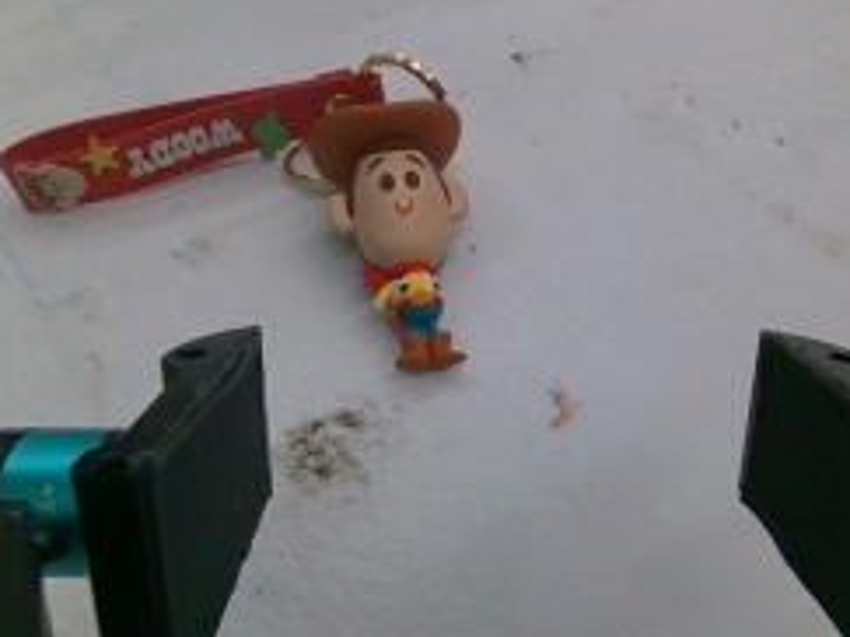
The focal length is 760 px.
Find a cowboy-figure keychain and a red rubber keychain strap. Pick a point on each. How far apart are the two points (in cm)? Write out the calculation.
Cowboy-figure keychain: at (379, 145), depth ≈ 19.4 cm
Red rubber keychain strap: at (103, 159), depth ≈ 21.1 cm
Difference across the image ≈ 7.8 cm
Depth difference = 21.1 - 19.4 = 1.7 cm
Straight-line distance = sqrt(difference across the image^2 + depth difference^2) = sqrt(7.8^2 + 1.7^2) = 8.0 cm
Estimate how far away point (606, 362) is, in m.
0.185
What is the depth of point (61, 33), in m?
0.273
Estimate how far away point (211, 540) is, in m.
0.082
